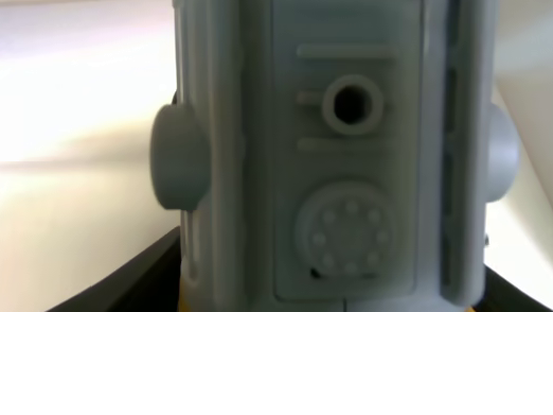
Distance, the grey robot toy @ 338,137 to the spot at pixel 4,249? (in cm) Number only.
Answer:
14.1
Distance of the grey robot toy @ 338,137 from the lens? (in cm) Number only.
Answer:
5.6
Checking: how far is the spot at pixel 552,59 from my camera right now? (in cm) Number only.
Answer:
11.9
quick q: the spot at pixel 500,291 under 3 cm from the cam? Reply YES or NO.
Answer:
NO
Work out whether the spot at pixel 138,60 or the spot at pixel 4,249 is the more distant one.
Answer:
spot at pixel 138,60
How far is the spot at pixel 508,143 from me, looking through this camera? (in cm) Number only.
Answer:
5.9
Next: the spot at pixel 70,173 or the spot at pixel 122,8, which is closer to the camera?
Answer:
spot at pixel 70,173
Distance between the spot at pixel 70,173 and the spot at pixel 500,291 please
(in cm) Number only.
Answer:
15.3
